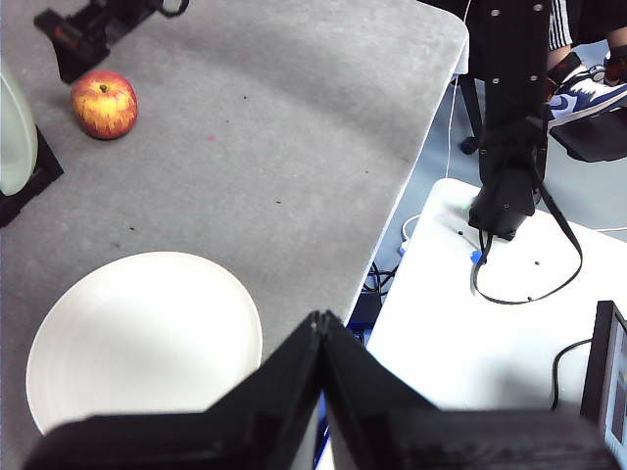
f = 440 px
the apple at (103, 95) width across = 7.0 cm
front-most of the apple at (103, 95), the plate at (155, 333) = The plate
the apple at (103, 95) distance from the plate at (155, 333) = 28.1 cm
